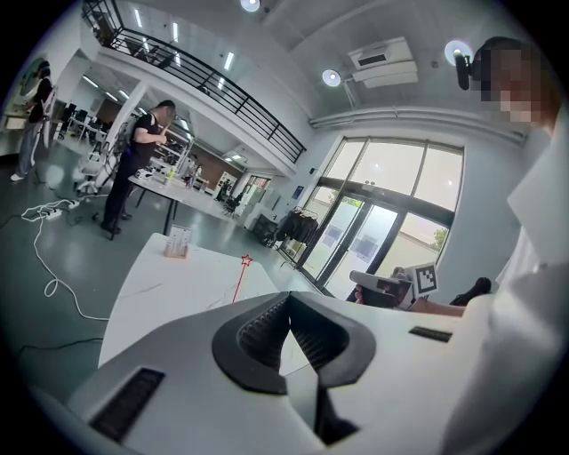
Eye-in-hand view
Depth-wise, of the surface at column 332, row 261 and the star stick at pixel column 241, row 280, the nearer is the star stick at pixel column 241, row 280.
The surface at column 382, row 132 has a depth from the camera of 2.9 metres.
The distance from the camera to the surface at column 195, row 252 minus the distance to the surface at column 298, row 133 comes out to -3.9 metres.
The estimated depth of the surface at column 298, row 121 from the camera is 4.3 metres.
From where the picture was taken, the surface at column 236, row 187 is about 6.6 metres away.
